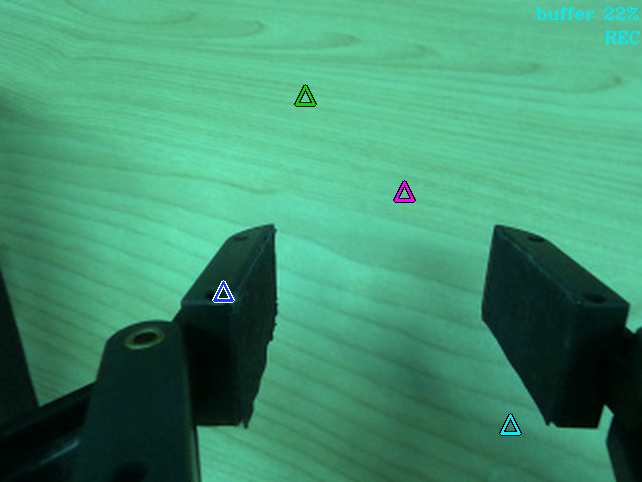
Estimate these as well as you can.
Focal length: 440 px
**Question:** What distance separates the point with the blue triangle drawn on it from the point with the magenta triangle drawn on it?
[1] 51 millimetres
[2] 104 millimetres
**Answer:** 2

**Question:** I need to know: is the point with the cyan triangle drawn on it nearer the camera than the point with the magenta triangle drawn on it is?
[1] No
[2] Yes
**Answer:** 2

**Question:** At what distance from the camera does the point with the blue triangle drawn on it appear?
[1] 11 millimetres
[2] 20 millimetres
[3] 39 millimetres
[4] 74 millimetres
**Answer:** 4

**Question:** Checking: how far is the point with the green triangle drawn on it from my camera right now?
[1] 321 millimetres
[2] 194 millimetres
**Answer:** 2

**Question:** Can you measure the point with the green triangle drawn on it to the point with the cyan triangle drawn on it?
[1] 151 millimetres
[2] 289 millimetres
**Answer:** 1

